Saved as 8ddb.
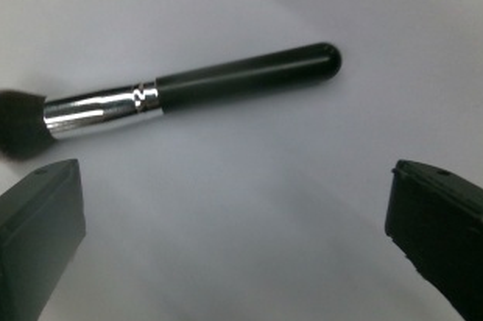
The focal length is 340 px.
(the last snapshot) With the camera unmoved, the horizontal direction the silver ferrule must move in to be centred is right.
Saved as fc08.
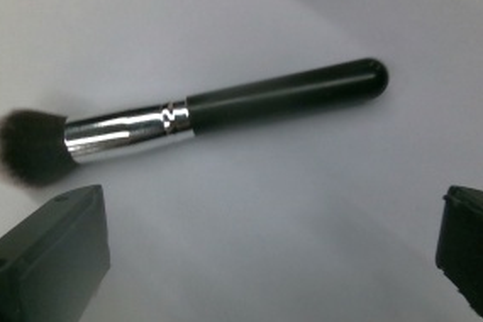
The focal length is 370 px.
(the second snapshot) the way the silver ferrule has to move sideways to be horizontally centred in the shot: right.
